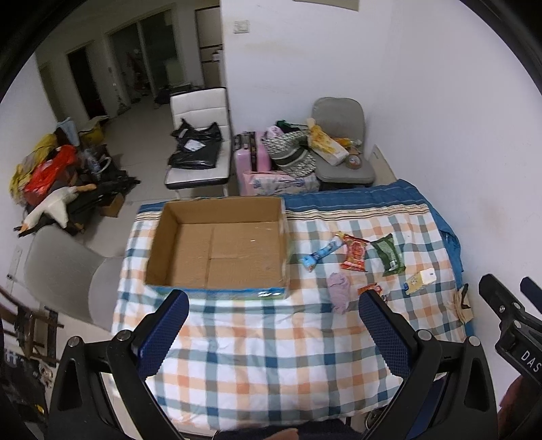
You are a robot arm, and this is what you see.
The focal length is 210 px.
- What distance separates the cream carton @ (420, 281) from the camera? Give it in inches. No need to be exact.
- Around 18 inches.
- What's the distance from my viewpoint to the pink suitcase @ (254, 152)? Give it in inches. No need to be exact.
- It's 49 inches away.
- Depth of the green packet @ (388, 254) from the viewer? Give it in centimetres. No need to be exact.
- The depth is 52 centimetres.
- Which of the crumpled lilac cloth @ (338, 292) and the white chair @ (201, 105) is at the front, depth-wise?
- The crumpled lilac cloth, it seems.
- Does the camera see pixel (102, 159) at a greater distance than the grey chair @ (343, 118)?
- Yes
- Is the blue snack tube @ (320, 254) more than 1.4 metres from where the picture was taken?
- No
